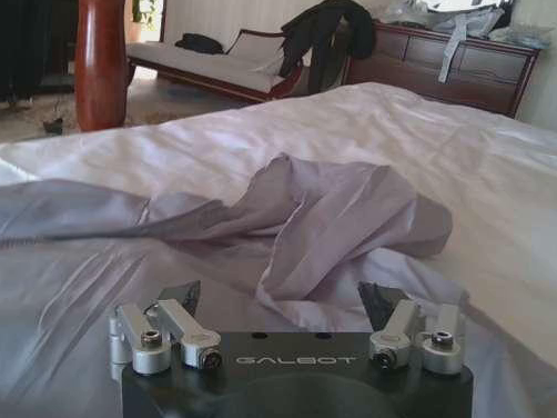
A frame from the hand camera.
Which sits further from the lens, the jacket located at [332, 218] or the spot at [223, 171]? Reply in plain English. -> That's the spot at [223, 171].
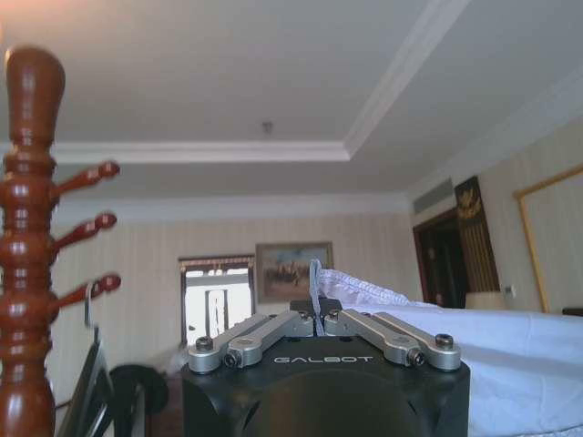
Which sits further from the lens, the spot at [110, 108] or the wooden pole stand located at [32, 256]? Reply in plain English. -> That's the spot at [110, 108].
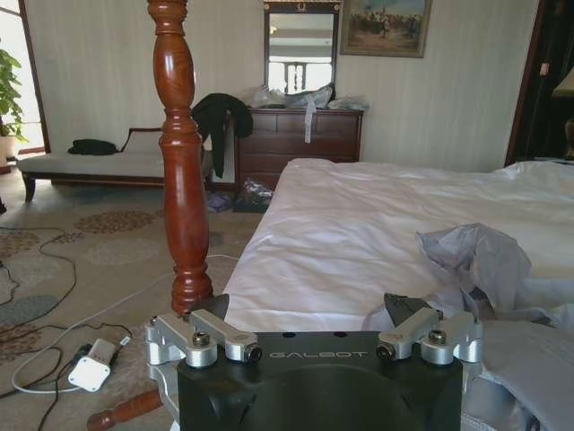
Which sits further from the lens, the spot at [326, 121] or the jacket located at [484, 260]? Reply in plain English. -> That's the spot at [326, 121].
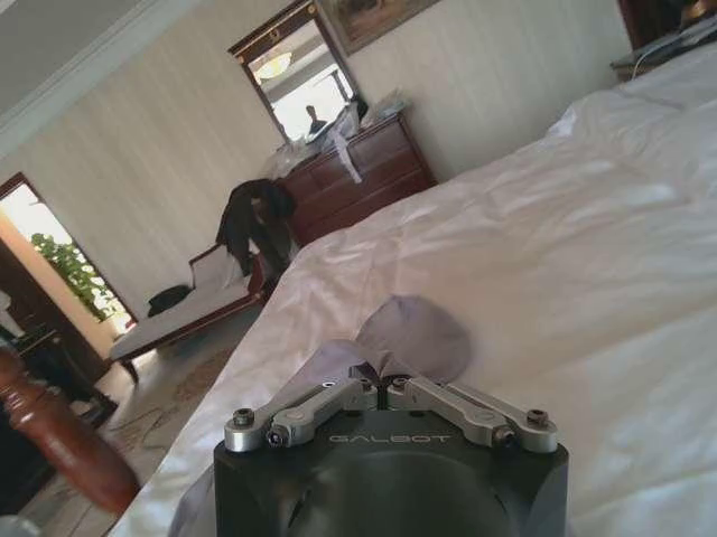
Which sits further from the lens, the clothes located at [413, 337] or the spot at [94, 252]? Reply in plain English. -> That's the spot at [94, 252].
